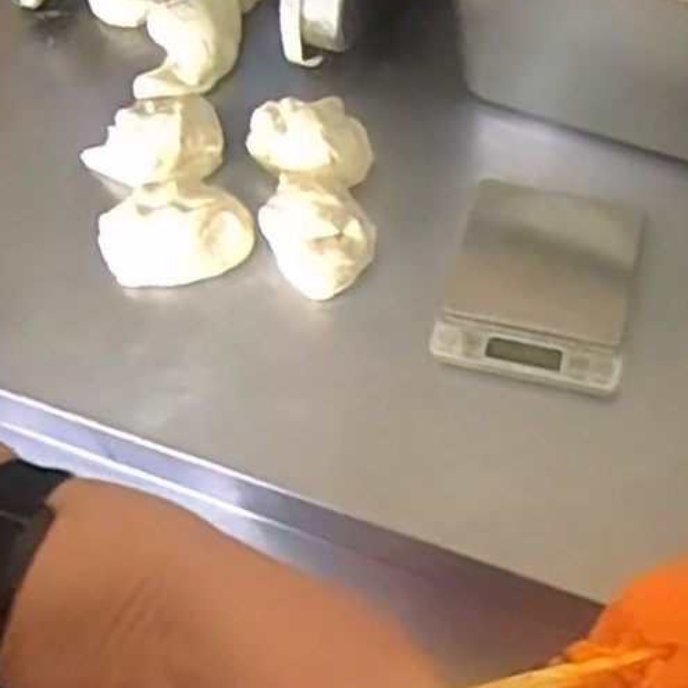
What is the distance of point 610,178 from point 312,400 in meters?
0.23

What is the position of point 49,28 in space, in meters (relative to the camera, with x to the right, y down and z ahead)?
(-0.220, -0.238, 0.774)

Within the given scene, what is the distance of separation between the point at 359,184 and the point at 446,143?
66 mm

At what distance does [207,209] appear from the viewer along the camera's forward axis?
2.035 feet

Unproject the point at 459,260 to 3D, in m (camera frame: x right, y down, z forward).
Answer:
(0.068, -0.050, 0.607)

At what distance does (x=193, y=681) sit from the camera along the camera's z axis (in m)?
0.31

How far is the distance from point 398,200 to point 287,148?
0.254ft

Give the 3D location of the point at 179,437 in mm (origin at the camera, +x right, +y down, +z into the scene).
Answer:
(-89, 49, 593)

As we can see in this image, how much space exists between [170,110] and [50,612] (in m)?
0.41

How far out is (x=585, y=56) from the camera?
0.63 m

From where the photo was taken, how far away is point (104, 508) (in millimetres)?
339

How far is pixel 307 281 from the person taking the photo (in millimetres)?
604

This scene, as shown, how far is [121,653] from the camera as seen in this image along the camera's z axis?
0.32m

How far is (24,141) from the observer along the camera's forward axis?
0.72 metres

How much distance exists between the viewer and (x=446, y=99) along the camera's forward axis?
0.69 m

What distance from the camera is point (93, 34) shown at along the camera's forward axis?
77.5cm
